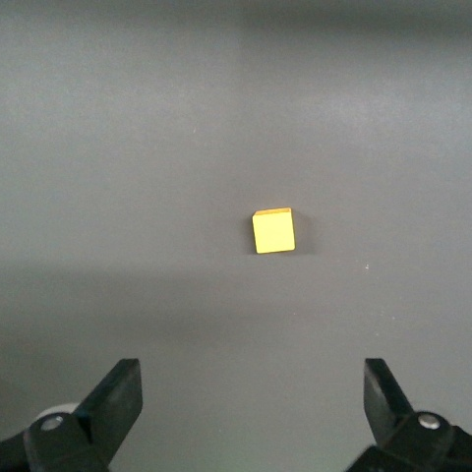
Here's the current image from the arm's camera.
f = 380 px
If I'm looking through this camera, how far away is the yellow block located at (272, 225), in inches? 19 inches
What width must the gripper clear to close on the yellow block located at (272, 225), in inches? 2 inches
